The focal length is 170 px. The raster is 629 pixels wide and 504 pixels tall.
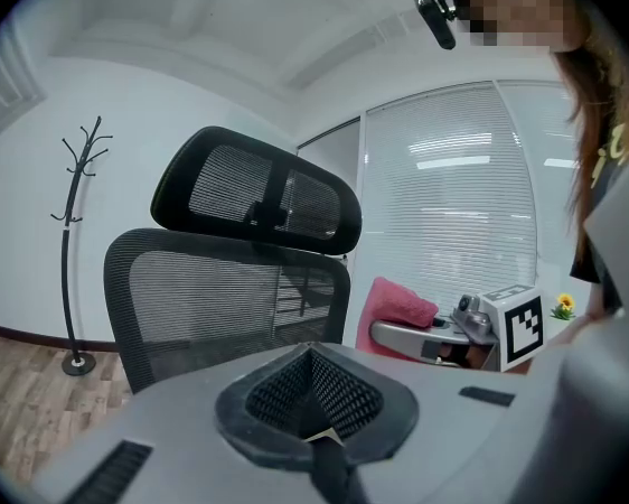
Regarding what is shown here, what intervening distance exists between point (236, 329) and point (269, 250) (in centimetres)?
17.8

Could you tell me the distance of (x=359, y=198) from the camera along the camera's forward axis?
1225 millimetres

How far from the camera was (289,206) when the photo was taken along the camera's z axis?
31.0 centimetres

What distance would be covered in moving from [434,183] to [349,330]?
1.142 metres

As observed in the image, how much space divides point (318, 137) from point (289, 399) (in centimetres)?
208.0

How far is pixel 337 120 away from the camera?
1458mm

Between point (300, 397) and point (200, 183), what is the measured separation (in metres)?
0.254

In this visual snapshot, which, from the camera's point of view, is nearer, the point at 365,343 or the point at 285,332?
the point at 365,343

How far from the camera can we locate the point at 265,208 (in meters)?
0.289

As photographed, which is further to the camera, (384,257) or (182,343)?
(384,257)

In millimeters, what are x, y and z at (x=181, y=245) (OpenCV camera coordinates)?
(-233, -12, 249)

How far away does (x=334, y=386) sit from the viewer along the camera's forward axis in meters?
0.074

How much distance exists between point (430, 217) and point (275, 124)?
6.161ft

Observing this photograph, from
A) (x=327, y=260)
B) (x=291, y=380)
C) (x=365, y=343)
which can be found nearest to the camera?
(x=291, y=380)

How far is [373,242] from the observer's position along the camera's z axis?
3.689ft

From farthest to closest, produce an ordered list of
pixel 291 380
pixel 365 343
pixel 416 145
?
pixel 416 145 > pixel 365 343 > pixel 291 380

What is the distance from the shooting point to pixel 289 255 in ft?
1.275

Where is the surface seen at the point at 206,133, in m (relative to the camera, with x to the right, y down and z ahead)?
(-0.140, -0.158, 0.173)

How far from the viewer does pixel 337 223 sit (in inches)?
13.31

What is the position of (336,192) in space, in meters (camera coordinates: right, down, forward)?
(0.044, -0.119, 0.324)

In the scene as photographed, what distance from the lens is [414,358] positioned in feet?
0.457

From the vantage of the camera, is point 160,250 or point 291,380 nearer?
point 291,380

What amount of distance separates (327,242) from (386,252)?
82.9cm
